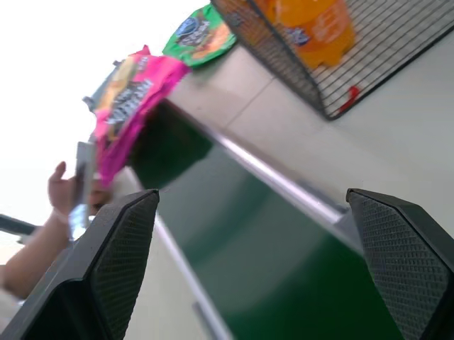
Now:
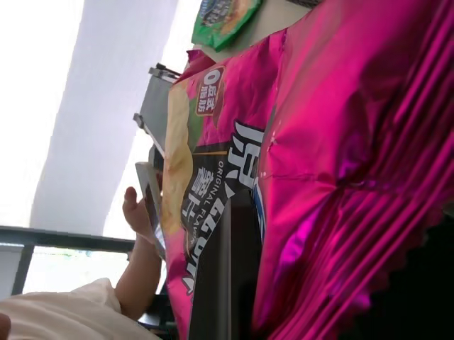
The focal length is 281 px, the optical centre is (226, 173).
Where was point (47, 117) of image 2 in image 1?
out of view
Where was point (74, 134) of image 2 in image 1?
[0, 97]
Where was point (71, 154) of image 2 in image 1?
out of view
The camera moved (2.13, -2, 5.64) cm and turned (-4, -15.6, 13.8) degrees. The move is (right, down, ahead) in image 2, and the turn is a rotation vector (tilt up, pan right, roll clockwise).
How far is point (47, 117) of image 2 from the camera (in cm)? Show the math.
Match in image 1: out of view, so can't triangulate
Depth: about 82.1 cm
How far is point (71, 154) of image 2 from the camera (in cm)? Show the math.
Match in image 1: out of view, so can't triangulate
Depth: about 89.2 cm
